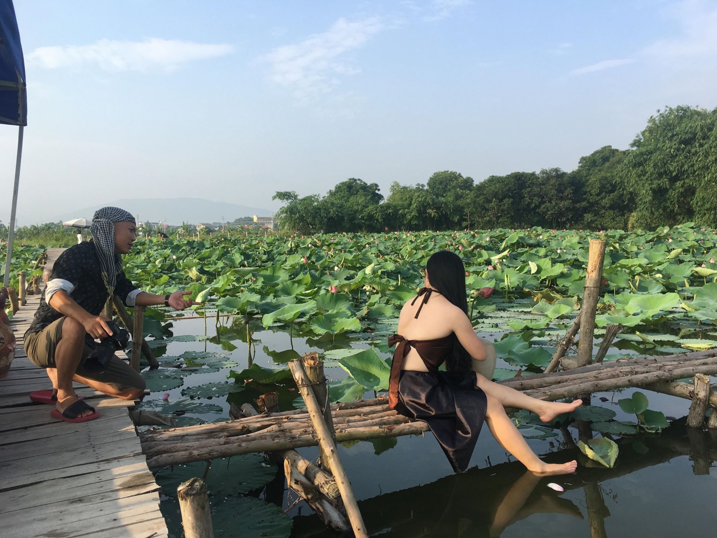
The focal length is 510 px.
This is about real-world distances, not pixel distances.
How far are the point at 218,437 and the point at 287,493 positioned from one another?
472 mm

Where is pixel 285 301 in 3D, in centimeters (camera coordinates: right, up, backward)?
(-75, -33, -516)

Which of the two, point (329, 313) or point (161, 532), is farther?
point (329, 313)

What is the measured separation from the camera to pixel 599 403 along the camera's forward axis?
3288mm

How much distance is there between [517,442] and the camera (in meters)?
2.20

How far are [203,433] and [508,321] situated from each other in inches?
116

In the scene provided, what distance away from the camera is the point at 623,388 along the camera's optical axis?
3192 mm

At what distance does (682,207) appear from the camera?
23613mm

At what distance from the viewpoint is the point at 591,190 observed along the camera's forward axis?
3300 cm

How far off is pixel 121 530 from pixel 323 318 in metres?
3.12

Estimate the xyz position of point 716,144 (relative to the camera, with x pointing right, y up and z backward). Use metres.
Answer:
(14.98, 5.20, -21.14)

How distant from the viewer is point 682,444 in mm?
2745

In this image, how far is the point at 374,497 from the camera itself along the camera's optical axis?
228 cm

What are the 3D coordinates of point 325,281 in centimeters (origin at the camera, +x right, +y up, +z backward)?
(-43, -16, -665)

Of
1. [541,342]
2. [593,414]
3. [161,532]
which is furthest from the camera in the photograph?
[541,342]

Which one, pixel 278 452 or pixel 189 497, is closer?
pixel 189 497

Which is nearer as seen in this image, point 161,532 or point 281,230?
point 161,532

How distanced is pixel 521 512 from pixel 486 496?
18 cm

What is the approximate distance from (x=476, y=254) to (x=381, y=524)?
7.76 meters

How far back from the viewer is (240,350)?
478 cm

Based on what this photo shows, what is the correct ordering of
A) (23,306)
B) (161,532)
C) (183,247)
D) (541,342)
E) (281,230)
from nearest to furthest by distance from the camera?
(161,532) < (541,342) < (23,306) < (183,247) < (281,230)

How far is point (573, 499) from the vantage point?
2192 mm

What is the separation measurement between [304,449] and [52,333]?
4.57 feet
